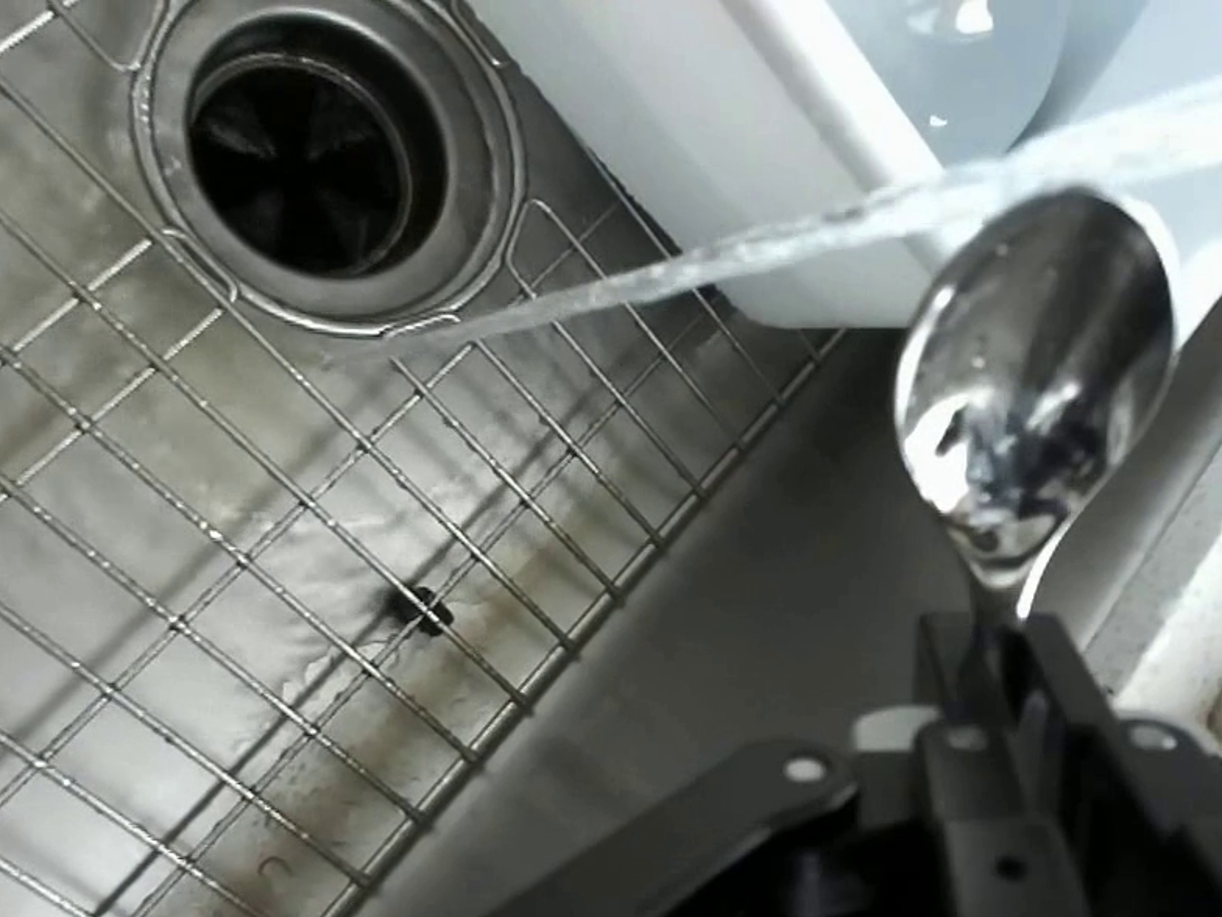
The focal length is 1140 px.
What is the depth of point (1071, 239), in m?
0.160
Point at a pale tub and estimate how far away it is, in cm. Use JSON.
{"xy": [694, 125], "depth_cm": 33.0}
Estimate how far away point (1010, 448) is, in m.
0.165
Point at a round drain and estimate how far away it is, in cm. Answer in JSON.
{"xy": [310, 158], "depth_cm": 40.2}
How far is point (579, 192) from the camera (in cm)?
42.3
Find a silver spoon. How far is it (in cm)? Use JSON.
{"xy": [1045, 367], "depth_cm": 16.3}
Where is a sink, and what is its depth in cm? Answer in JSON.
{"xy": [741, 623], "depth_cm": 41.5}
